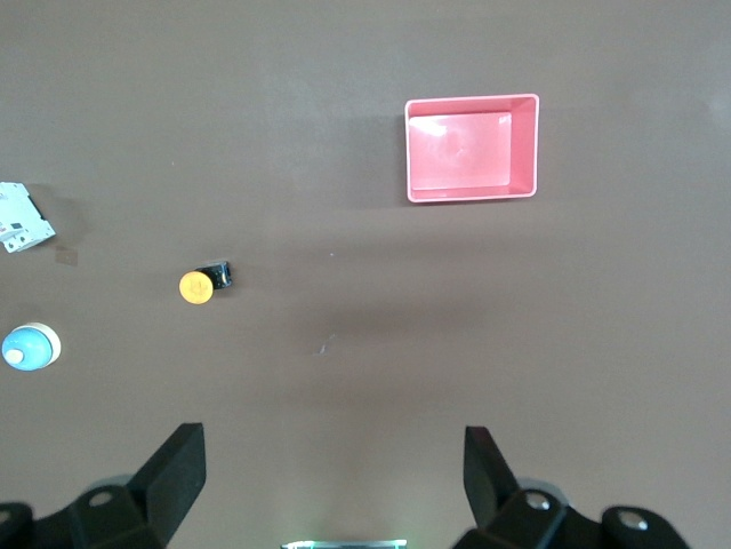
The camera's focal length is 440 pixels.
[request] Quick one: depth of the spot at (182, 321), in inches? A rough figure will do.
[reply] Approx. 24 in.
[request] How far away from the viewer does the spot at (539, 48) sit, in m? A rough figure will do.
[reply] Approx. 0.52 m.
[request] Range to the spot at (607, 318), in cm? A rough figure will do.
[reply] Approx. 60 cm.
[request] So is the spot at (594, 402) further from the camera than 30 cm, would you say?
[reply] Yes.
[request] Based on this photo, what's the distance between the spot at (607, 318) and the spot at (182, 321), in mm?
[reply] Approx. 585 mm.
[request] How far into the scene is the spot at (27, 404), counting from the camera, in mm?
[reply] Approx. 638 mm.
